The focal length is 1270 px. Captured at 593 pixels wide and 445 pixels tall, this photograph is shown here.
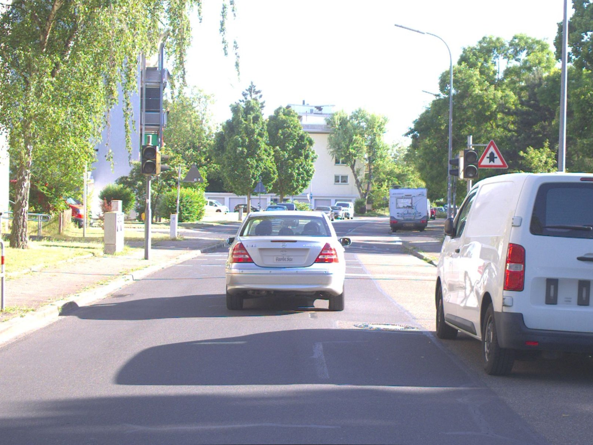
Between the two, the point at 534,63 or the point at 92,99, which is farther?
the point at 534,63

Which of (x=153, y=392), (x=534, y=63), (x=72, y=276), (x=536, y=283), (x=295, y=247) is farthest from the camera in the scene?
(x=534, y=63)

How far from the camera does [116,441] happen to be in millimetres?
8165

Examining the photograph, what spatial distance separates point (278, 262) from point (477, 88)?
191 feet

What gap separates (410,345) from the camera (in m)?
14.1

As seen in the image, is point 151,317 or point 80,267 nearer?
point 151,317

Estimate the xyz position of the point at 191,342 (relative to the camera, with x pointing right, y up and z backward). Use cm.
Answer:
(-115, -131, -1395)

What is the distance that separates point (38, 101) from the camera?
1164 inches

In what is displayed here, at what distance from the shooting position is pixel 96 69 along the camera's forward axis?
31586mm

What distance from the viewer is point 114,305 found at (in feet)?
64.9

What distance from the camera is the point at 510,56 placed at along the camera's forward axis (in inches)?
3007

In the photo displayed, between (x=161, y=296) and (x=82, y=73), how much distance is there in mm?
11116

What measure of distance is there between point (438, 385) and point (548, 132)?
5894 cm

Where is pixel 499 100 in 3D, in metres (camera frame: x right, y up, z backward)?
(11.56, 6.90, -72.51)

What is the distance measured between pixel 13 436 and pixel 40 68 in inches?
928

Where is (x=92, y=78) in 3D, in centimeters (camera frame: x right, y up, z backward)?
(-511, 357, -3171)

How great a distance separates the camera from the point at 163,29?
32.7 metres

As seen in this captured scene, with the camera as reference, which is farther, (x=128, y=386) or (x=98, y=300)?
(x=98, y=300)

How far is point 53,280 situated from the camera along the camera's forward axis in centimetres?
2304

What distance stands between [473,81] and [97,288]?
181 feet

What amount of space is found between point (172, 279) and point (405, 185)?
5130cm

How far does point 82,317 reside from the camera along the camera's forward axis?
17582mm

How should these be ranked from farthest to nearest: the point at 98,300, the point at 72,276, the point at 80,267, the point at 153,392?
the point at 80,267 > the point at 72,276 > the point at 98,300 > the point at 153,392
